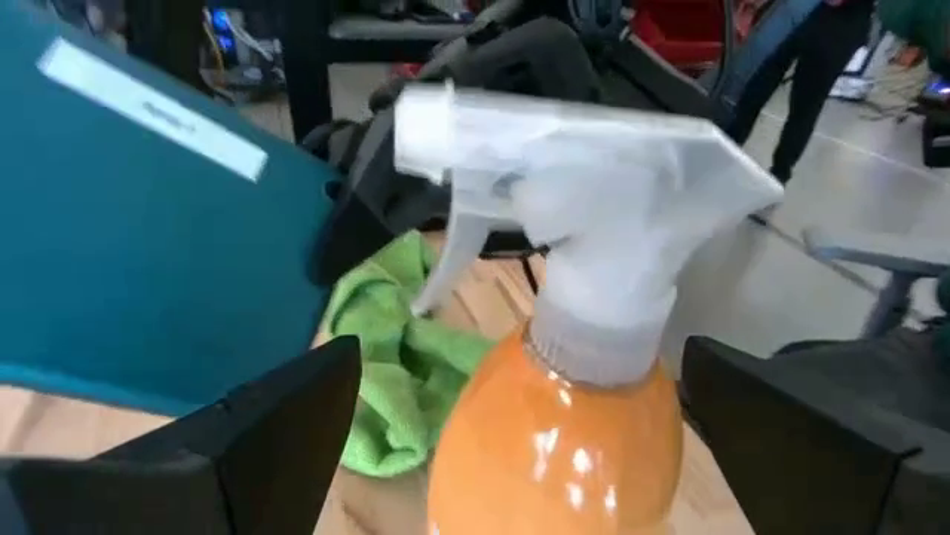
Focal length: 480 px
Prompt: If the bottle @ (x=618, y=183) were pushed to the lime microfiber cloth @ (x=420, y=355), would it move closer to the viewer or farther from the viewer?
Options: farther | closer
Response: farther

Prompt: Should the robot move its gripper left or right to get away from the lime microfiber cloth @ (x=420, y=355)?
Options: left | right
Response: right

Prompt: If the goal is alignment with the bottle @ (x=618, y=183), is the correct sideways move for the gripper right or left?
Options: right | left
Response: right

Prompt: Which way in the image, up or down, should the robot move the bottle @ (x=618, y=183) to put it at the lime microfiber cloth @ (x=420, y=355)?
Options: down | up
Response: down

